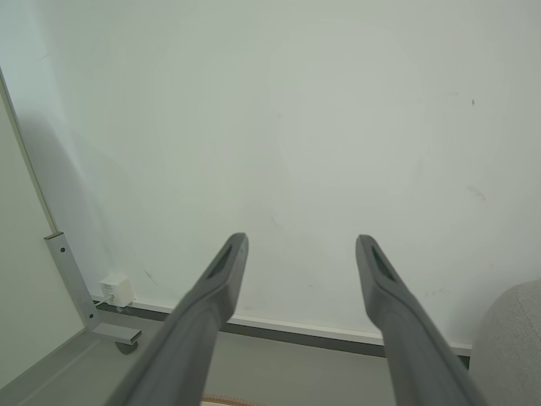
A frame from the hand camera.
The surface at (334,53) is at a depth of 505 millimeters.
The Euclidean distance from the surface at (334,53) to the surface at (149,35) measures 412 millimeters.
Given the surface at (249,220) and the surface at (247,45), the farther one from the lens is the surface at (249,220).
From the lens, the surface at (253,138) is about 624 millimeters away.
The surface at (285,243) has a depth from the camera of 672 millimeters.
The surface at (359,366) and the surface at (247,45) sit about 764 millimeters from each other.
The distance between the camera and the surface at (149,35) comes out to 651 millimeters.
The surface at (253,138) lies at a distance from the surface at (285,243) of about 252 millimeters.
